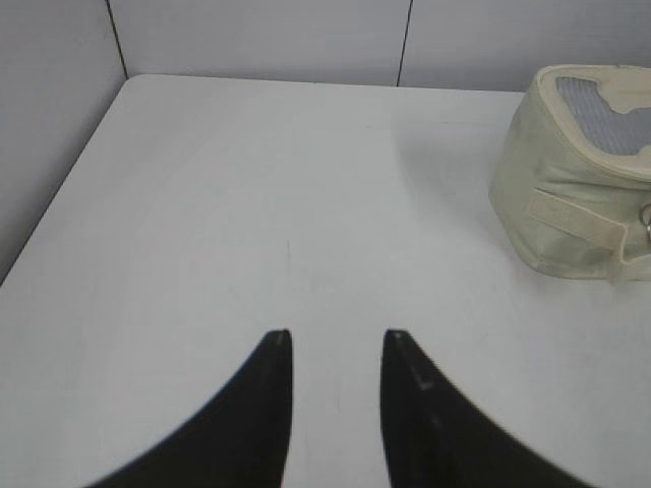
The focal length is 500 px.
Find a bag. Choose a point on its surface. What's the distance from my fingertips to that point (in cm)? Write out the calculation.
Where the fingertips would meet: pixel (337, 364), depth ≈ 12.0 cm
Bag: pixel (571, 192), depth ≈ 40.1 cm
Forward = object depth − fingertip depth = 40.1 − 12.0 = 28.1 cm
Right of the fingertips ≈ 19.1 cm
Down from the fingertips ≈ -6.2 cm
Total distance = √(forward² + right² + down²) = √(28.1² + 19.1² + (-6.2)²) = 34.5 cm
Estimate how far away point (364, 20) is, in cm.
66.6
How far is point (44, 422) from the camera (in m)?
0.354
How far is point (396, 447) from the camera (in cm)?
10.0
